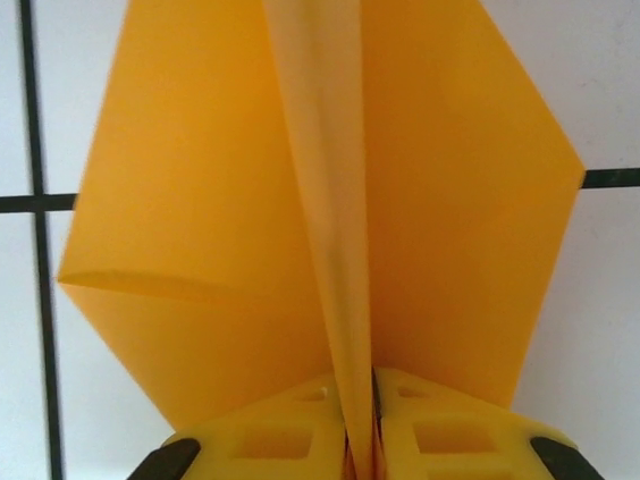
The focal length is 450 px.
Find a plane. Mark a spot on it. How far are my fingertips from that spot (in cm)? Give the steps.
Where the fingertips would meet: at (362, 392), depth ≈ 9.3 cm
Plane: at (455, 199), depth ≈ 9.5 cm
Forward = object depth - fingertip depth = 9.5 - 9.3 = 0.2 cm
Right of the fingertips ≈ 2.0 cm
Down from the fingertips ≈ -4.0 cm
Total distance = sqrt(forward^2 + right^2 + down^2) = sqrt(0.2^2 + 2.0^2 + (-4.0)^2) = 4.5 cm
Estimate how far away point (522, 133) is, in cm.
9.3
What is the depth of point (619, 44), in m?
0.092
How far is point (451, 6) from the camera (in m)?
0.093
